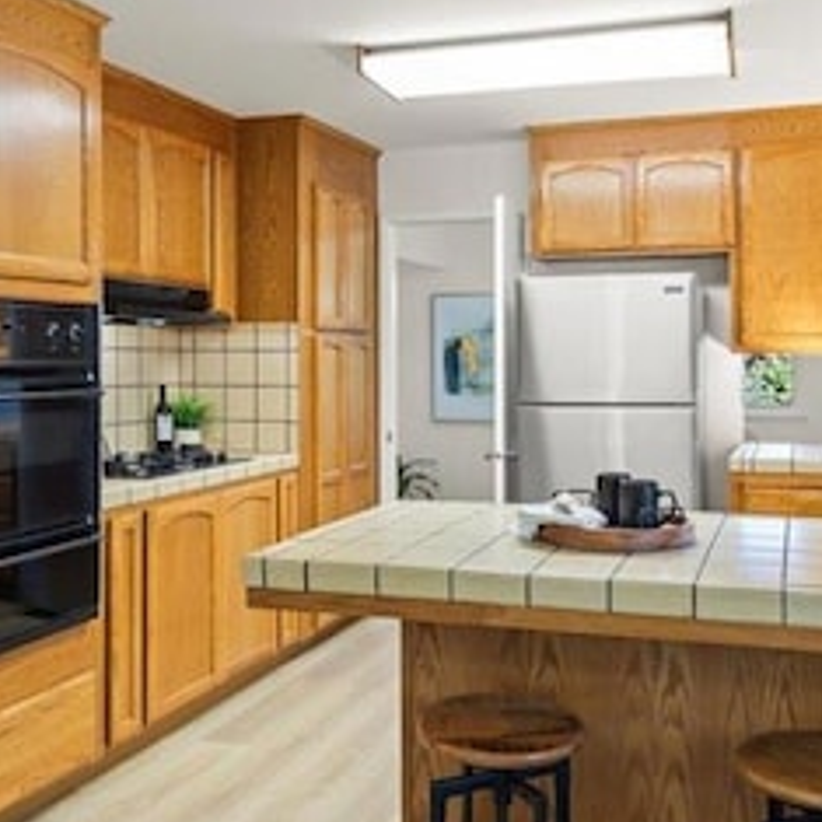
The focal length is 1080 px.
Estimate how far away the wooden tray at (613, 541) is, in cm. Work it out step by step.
Edge pixels: (532, 538), (694, 539)
Actual size ≈ 31.8 cm
Apparent size = √((694 - 532)² + (539 - 538)²) = 162 px
Distance from the camera = focal length · actual size / apparent size = 1080 · 31.8 / 162 = 212.0 cm
